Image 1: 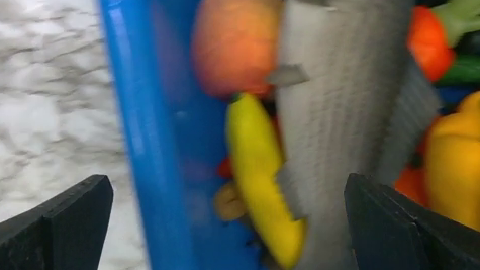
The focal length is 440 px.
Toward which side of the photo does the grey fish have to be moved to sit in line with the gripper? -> Left.
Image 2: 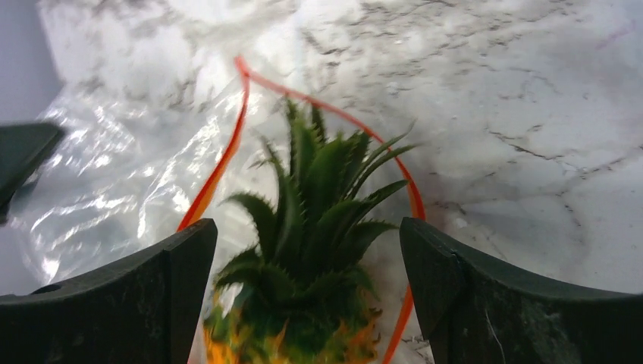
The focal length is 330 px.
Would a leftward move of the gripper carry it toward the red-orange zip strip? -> Yes.
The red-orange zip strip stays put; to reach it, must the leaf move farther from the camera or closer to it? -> Farther.
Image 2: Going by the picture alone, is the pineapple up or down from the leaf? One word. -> Down.
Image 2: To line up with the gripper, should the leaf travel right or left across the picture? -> Right.
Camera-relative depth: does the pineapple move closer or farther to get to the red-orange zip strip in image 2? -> Farther.
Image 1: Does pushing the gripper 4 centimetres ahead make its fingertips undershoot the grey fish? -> Yes.
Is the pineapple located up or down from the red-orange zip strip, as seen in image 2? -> Down.
